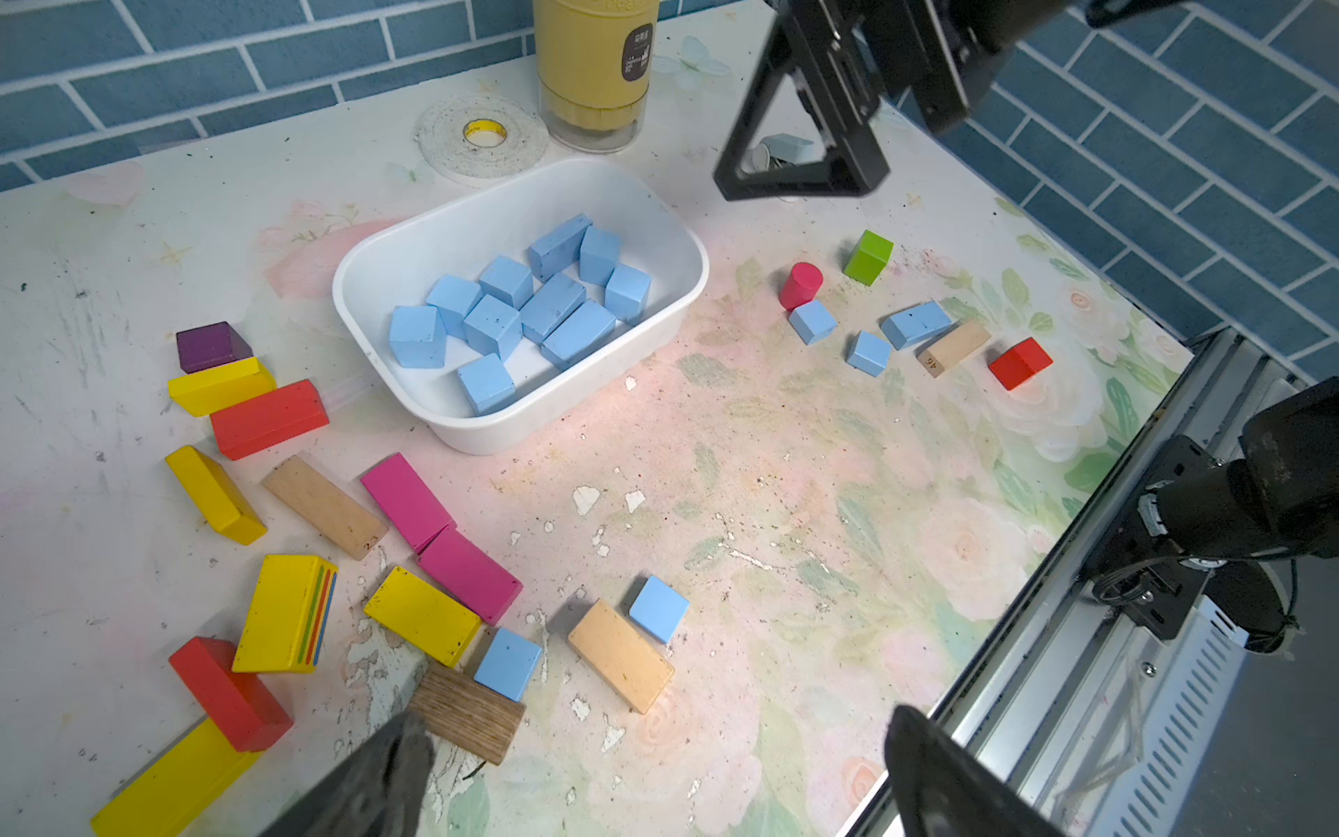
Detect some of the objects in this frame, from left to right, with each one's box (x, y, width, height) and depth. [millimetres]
yellow block: [91, 718, 171, 119]; 228 mm
yellow block: [165, 445, 102, 100]; 270 mm
yellow block: [168, 357, 108, 59]; 301 mm
red block: [169, 637, 124, 114]; 232 mm
purple block: [176, 322, 77, 52]; 305 mm
red block: [211, 380, 118, 80]; 306 mm
yellow block: [232, 555, 106, 118]; 249 mm
pink block: [361, 453, 95, 100]; 299 mm
yellow block: [365, 567, 116, 100]; 274 mm
blue block: [389, 306, 58, 62]; 324 mm
pink block: [419, 529, 104, 97]; 286 mm
blue block: [457, 354, 58, 61]; 320 mm
blue block: [464, 294, 57, 67]; 335 mm
blue block: [474, 628, 67, 74]; 267 mm
blue block: [520, 273, 67, 71]; 371 mm
blue block: [527, 214, 66, 68]; 377 mm
blue block: [540, 300, 76, 70]; 361 mm
blue block: [630, 576, 59, 68]; 296 mm
red block: [990, 338, 63, 53]; 426 mm

